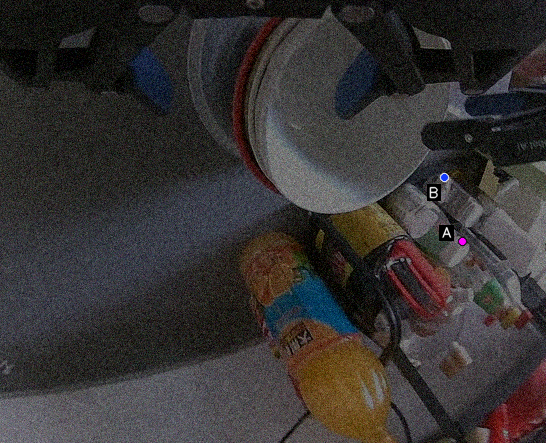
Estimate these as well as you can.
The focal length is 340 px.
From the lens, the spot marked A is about 15.0 inches away.
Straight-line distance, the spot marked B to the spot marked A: 4.5 inches.
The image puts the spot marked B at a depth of 17.8 inches.
